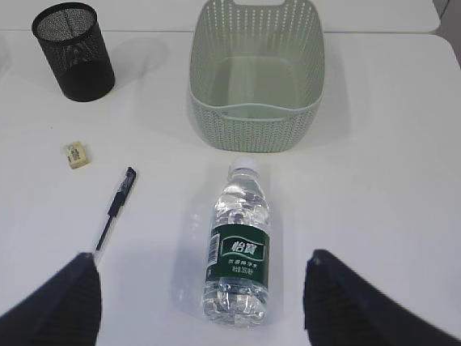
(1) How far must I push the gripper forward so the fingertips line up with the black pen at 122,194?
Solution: 0.322 meters.
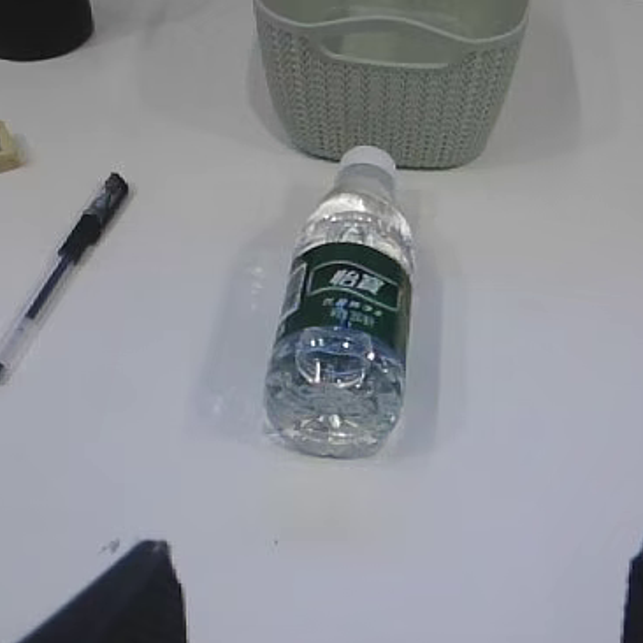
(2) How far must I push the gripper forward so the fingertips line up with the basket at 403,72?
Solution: 0.383 meters.
